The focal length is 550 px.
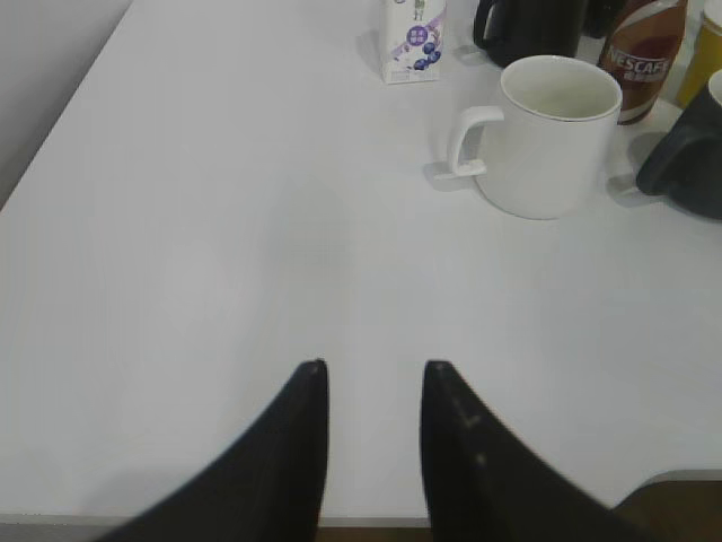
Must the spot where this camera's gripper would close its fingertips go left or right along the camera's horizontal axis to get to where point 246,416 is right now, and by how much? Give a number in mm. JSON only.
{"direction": "left", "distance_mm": 64}

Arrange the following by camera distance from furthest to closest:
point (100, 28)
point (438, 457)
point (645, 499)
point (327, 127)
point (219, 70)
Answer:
point (100, 28)
point (219, 70)
point (327, 127)
point (645, 499)
point (438, 457)

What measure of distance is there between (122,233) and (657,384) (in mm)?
353

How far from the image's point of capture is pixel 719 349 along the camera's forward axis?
1.088 feet

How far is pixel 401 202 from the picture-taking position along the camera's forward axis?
0.416 metres

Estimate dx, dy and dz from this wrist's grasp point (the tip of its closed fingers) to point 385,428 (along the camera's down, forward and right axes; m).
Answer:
(0.059, 0.176, 0.010)

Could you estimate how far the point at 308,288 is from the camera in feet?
1.180

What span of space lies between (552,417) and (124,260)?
284mm

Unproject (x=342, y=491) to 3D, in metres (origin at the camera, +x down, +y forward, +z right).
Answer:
(0.118, 0.274, -0.009)

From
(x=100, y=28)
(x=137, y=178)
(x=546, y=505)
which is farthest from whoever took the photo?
(x=100, y=28)

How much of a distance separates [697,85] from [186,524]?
556mm

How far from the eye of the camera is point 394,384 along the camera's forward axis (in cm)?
31.4

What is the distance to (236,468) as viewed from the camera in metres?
0.077

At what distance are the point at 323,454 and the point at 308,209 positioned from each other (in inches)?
12.29

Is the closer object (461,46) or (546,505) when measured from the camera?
(546,505)

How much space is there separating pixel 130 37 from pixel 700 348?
0.577m

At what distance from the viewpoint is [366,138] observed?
18.48 inches

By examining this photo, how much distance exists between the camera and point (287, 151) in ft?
1.497

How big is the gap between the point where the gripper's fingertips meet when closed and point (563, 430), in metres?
0.213

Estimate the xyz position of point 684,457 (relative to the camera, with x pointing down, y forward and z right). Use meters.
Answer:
(0.105, 0.287, 0.165)

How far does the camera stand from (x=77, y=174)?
0.433 meters

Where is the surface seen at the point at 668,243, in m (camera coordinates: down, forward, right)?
(-0.006, 0.390, 0.214)

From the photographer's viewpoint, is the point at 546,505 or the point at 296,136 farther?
the point at 296,136

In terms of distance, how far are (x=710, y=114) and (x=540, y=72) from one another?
0.113 metres

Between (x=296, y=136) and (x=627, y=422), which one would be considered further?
(x=296, y=136)

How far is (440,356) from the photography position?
1.071 ft

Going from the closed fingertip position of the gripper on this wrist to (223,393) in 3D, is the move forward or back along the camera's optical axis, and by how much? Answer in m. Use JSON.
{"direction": "forward", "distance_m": 0.189}
